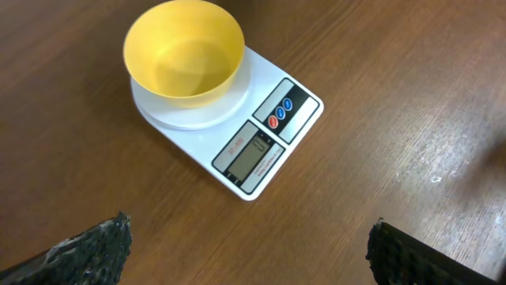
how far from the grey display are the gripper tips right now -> ~0.197 m
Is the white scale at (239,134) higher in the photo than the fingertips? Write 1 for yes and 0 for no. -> 1
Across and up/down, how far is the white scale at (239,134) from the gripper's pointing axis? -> Left: 0.015 m / down: 0.049 m
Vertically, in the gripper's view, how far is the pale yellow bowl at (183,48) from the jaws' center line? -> Up: 0.039 m
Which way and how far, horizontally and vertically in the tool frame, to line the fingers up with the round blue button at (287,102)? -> Right: 0.042 m / down: 0.020 m
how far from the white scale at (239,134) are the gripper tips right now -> ~0.203 m
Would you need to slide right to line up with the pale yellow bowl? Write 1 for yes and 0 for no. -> 0
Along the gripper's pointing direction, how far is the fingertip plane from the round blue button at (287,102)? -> ~0.229 m
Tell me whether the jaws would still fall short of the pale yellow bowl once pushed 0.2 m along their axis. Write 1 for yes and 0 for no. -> 1
